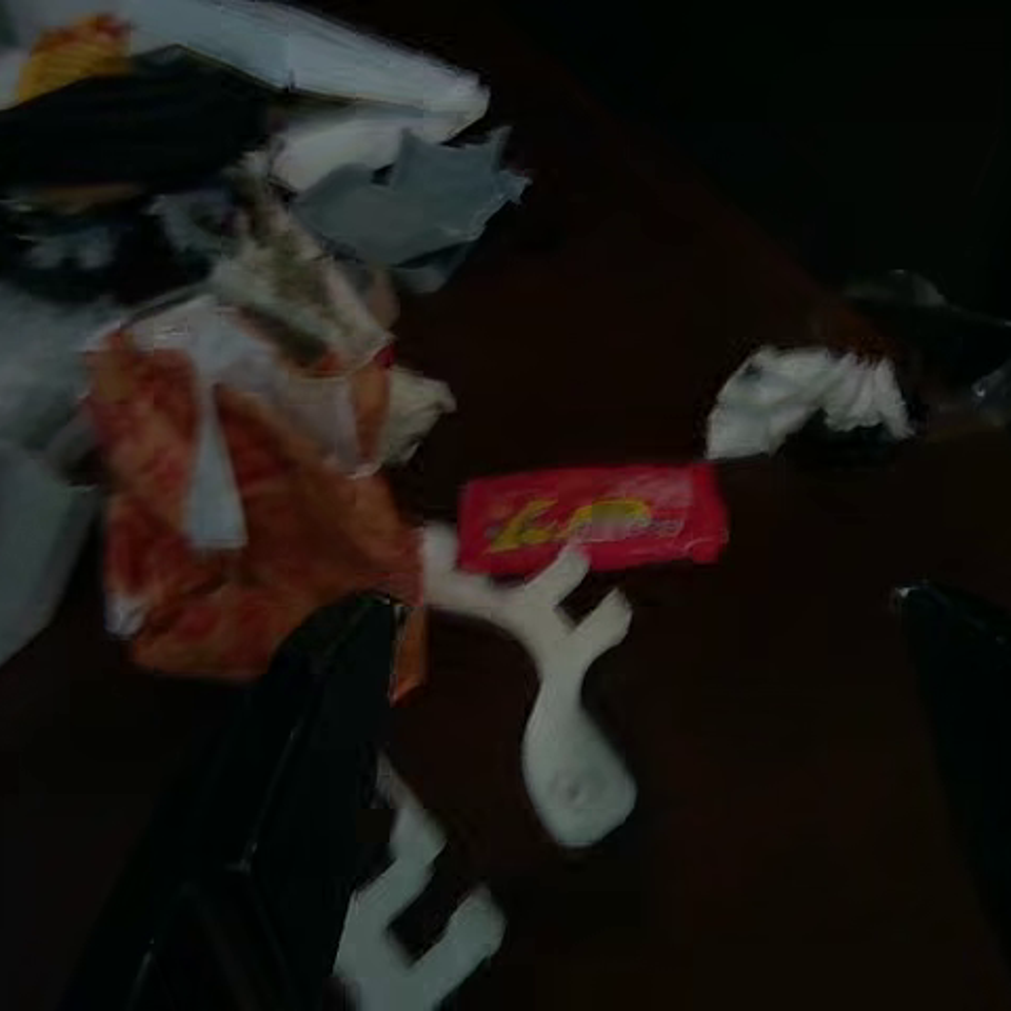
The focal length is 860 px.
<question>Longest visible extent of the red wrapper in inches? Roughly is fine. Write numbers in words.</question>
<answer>three inches</answer>
